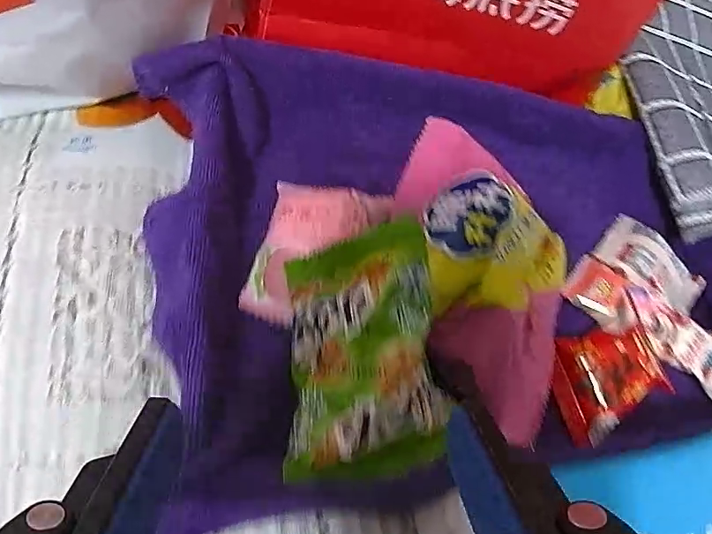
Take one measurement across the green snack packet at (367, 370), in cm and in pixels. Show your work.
True size ≈ 7.6 cm
Edges: (367, 231), (367, 477)
Size in pixels = 477 - 231 = 246 px
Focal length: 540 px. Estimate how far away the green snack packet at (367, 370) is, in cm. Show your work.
Distance from the camera = focal length × true size / size in pixels = 540 × 7.6 / 246 = 16.7 cm
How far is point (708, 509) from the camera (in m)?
0.153
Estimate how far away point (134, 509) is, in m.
0.081
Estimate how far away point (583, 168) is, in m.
0.315
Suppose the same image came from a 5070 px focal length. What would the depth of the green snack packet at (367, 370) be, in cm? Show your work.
Distance from the camera = focal length × true size / size in pixels = 5070 × 7.6 / 246 = 156.6 cm
